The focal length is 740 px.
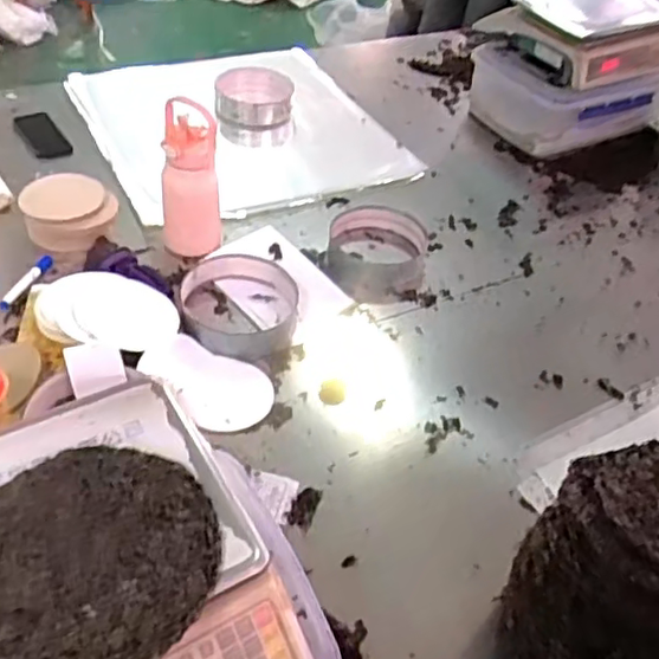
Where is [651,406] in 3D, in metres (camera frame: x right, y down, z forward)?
(0.489, 0.117, 1.140)

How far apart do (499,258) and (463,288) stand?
0.440 feet

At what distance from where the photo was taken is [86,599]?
54.6 centimetres

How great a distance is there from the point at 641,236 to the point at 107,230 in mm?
1026

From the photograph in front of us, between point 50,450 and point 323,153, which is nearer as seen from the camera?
point 50,450

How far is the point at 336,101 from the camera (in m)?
1.75

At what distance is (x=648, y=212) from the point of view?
1557mm

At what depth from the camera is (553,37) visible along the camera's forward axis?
5.207ft

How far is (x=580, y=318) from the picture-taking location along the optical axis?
4.276 ft

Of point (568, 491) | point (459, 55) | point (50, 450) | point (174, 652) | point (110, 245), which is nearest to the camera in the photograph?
point (174, 652)

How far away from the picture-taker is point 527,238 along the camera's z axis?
145.5 cm

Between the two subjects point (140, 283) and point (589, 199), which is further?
point (589, 199)

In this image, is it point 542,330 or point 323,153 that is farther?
point 323,153

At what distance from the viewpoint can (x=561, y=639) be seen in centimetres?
70.4

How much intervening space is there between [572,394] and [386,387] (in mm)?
295

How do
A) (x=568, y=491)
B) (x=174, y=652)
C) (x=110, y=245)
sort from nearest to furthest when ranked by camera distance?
(x=174, y=652), (x=568, y=491), (x=110, y=245)

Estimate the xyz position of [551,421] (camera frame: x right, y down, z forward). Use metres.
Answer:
(0.335, 0.139, 1.127)

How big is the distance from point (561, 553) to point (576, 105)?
1.18 meters

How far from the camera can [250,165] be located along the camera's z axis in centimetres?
160.4

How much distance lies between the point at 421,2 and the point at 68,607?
8.328ft

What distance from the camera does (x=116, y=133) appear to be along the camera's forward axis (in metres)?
1.53

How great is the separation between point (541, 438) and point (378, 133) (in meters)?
0.85

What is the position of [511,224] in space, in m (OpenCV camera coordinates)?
(0.362, -0.210, 1.485)
